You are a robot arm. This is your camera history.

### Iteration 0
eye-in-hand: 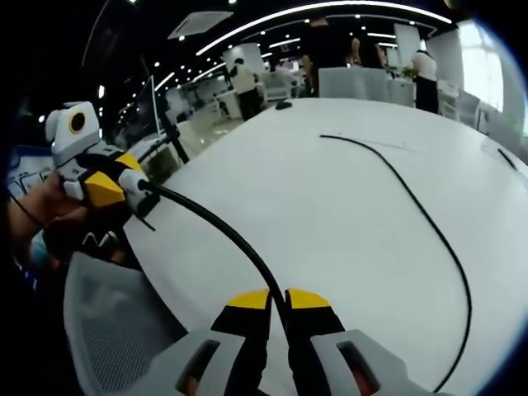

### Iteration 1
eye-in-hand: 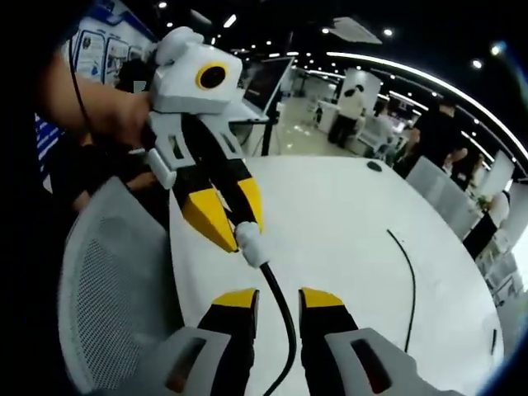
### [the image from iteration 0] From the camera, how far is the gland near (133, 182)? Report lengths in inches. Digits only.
4.2


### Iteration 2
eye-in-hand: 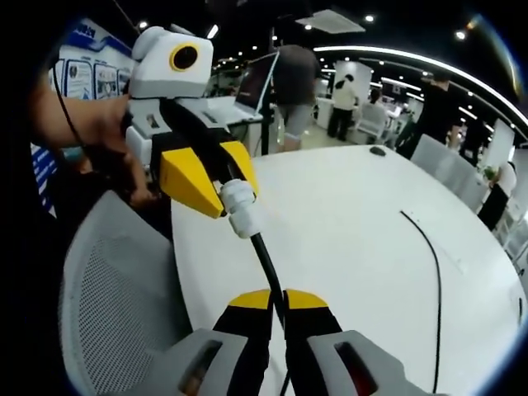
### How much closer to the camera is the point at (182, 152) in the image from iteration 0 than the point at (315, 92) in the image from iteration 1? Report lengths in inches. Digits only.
155.8

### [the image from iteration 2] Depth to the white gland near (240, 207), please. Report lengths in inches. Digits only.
3.6


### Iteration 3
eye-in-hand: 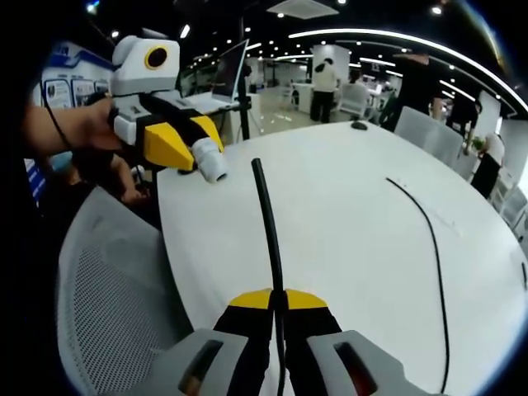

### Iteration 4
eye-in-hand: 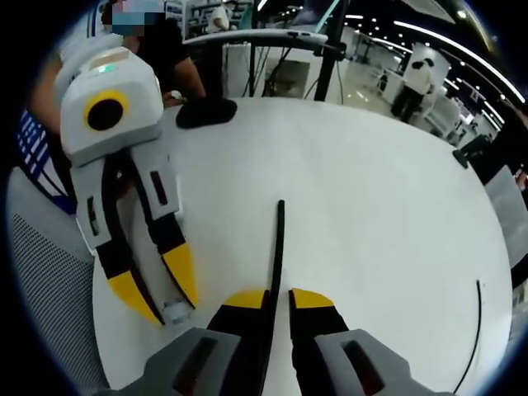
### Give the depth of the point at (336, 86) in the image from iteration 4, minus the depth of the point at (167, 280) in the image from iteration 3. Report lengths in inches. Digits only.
46.8

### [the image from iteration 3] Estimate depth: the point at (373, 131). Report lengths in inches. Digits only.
31.2

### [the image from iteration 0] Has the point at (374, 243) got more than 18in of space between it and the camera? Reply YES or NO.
NO

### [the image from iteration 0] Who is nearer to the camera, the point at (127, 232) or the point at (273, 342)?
point at (273, 342)

